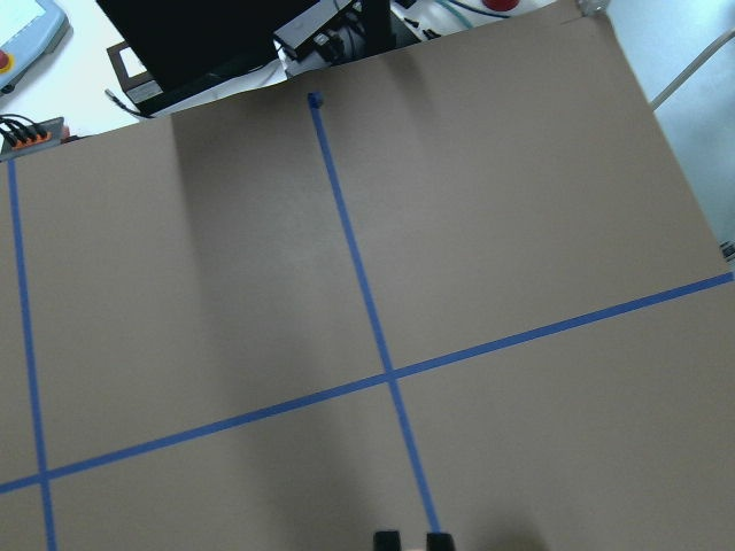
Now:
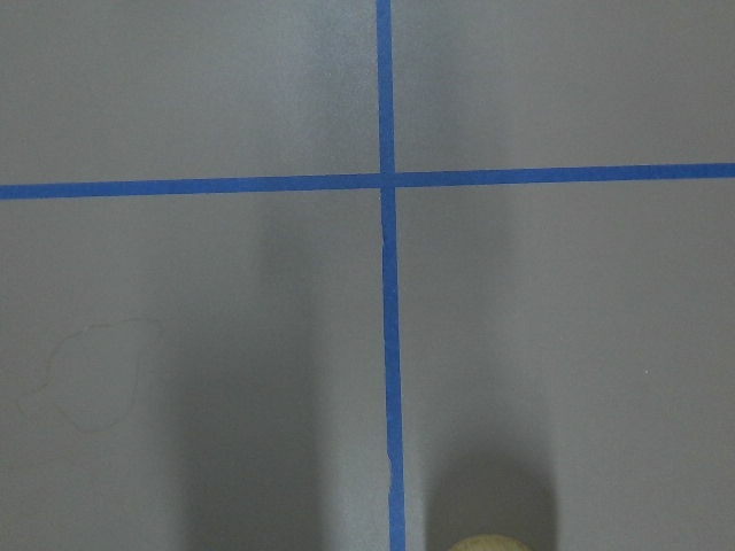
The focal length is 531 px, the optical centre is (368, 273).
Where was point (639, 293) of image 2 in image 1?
[558, 407]
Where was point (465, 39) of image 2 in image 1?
[413, 279]
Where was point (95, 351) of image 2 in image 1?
[238, 531]
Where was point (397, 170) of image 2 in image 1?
[395, 367]
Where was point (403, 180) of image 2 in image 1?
[401, 373]
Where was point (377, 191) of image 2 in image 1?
[385, 384]
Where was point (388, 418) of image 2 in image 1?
[429, 527]
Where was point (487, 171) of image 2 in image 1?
[447, 355]
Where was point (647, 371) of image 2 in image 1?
[577, 455]
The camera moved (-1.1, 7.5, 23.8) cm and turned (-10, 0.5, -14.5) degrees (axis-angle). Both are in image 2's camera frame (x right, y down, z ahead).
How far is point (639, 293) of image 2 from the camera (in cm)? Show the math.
Match in image 1: (558, 407)
Lens distortion: small
Corrected for the turn = (558, 407) rotated by (10, -0.5, 14.5) degrees = (520, 353)
Shift in x = 520 - 639 = -119 px
Pixels from centre = 520 - 368 = 152 px
Depth = (focal length · move right - pixels from centre · move ahead) / shift = (531 · (-1.1) - 152 · 23.8) / (-119) = (-584.1 - 3617.6) / (-119) = -4201.7 / (-119) = 35.3 cm
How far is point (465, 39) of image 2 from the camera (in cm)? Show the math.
Match in image 1: (413, 279)
Lens distortion: small
Corrected for the turn = (413, 279) rotated by (10, -0.5, 14.5) degrees = (418, 197)
Shift in y = 197 - 39 = 158 px
Pixels from centre = 197 - 273 = -76 px
Depth = (focal length · move down - pixels from centre · move ahead) / shift = (531 · 7.5 - (-76) · 23.8) / 158 = (3982.5 - (-1808.8)) / 158 = 5791.3 / 158 = 36.7 cm
